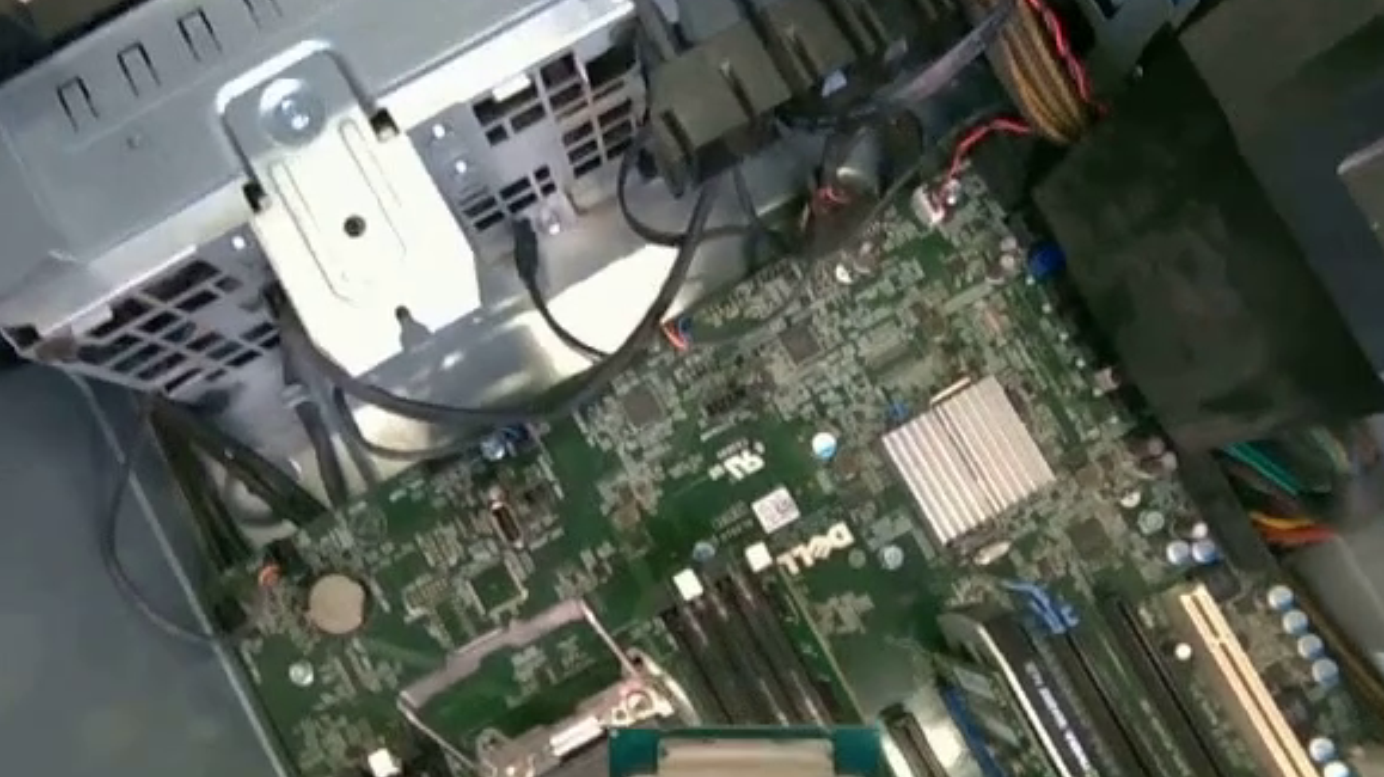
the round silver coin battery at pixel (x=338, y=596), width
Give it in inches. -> 0.8 in.
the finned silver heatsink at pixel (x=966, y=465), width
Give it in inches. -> 1.7 in.
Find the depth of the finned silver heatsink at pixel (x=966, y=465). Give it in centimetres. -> 31.5 cm.
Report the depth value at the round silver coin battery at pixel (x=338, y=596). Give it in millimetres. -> 319 mm.
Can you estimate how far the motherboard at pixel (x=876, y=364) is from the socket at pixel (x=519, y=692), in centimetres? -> 16.5 cm.
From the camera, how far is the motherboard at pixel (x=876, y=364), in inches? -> 12.8 in.
